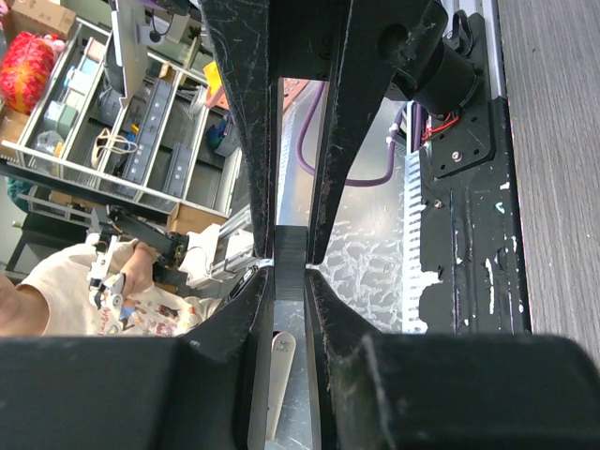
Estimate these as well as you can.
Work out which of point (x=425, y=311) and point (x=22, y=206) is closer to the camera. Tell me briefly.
That's point (x=425, y=311).
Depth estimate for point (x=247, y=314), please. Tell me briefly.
It's about 0.09 meters away.
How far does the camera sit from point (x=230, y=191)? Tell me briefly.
It's roughly 3.93 meters from the lens.
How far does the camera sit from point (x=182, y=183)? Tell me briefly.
It's roughly 3.91 meters from the lens.
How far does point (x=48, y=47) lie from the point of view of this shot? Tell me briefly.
About 3.37 meters.
